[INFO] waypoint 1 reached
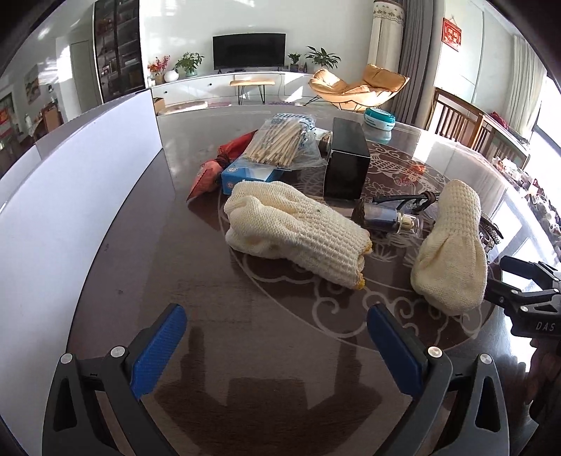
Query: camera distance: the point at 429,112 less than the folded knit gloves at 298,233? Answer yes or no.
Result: no
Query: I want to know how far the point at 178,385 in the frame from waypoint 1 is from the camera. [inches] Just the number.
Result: 3.7
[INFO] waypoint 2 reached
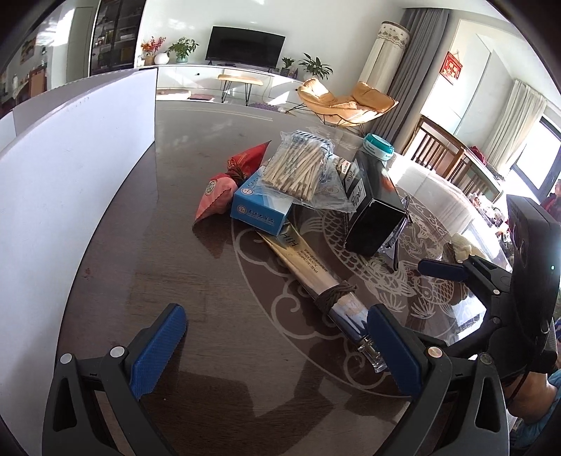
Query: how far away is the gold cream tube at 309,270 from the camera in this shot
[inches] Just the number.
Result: 5.6
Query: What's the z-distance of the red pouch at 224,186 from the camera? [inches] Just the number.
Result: 5.8
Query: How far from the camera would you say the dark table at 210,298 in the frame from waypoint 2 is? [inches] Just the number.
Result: 4.9
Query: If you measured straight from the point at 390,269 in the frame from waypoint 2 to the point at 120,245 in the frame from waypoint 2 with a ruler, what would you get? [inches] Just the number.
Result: 9.2
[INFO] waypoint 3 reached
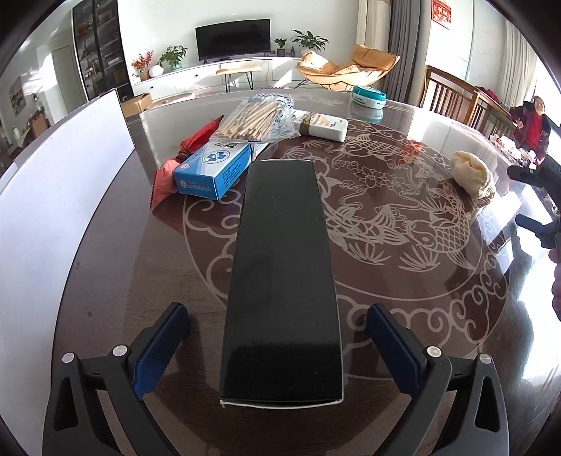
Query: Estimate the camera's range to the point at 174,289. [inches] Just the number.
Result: 4.6
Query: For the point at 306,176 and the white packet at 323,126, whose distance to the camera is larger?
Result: white packet at 323,126
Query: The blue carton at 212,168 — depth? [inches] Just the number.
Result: 5.6
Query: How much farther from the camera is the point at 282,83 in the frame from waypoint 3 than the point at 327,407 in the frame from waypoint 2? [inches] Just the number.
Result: 75.6
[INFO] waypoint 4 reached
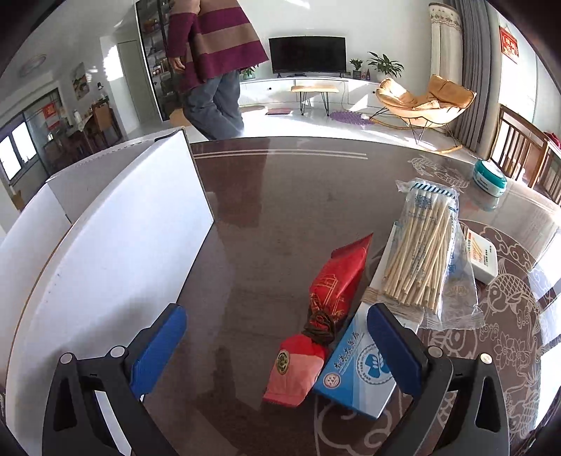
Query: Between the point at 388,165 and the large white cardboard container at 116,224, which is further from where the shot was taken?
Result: point at 388,165
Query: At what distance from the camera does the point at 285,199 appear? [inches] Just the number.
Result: 8.8
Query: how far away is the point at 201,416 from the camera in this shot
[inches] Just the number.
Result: 3.7
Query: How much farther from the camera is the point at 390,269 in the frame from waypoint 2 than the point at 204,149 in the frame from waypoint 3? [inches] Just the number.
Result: 1.1
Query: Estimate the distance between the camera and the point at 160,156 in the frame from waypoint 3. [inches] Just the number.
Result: 8.4
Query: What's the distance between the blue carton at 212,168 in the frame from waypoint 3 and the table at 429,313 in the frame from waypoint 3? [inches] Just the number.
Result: 7.0
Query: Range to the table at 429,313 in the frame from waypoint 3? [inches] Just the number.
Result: 4.1
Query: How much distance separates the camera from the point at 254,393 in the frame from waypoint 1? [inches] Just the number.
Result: 3.8
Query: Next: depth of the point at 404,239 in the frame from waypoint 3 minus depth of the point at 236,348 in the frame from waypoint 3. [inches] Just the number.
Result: 2.6
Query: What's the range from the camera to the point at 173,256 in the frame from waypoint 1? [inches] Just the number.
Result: 6.0
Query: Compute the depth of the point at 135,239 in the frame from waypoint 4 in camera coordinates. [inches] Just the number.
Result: 4.4
